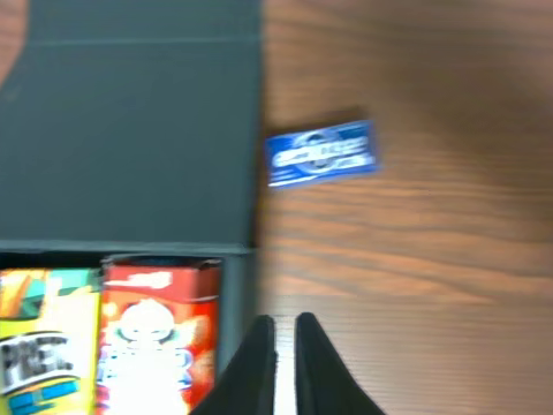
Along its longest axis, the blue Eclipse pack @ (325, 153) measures 77 millimetres.
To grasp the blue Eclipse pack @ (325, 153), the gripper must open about 37 millimetres.
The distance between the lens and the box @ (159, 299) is 244 millimetres.
